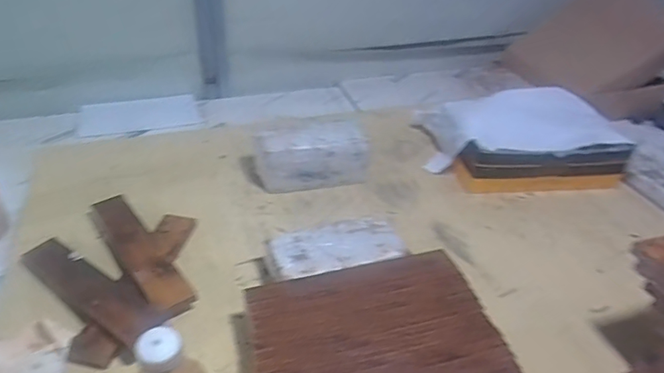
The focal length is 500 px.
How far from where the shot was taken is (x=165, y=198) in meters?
0.93

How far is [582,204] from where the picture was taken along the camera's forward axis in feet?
3.36

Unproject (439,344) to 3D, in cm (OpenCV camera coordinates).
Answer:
(12.8, 19.2, 61.6)

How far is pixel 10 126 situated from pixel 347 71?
3.501ft

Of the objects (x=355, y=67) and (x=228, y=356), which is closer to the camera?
(x=228, y=356)

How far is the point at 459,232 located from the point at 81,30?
3.523 ft

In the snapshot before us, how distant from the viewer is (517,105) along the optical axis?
120.4cm

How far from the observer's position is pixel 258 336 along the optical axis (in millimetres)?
614

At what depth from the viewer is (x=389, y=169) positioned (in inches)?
43.49

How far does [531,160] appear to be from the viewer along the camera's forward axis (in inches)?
40.08

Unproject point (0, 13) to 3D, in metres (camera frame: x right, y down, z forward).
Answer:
(-0.839, -0.438, 1.200)

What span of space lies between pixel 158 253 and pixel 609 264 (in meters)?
0.73

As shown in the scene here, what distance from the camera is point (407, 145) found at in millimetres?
1175

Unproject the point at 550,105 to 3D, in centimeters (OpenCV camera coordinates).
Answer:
(47.8, -17.8, 116.5)

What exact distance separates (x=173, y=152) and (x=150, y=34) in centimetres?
39.5

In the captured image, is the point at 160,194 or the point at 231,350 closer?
the point at 231,350

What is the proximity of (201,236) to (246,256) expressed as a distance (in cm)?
10.2

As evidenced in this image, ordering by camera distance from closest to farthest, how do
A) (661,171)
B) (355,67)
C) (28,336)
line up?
1. (28,336)
2. (661,171)
3. (355,67)

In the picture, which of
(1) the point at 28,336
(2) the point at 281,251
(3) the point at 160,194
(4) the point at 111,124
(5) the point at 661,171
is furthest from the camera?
(4) the point at 111,124

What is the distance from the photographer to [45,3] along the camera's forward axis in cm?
123.0

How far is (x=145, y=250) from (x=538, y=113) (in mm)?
900

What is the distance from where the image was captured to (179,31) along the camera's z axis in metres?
1.28
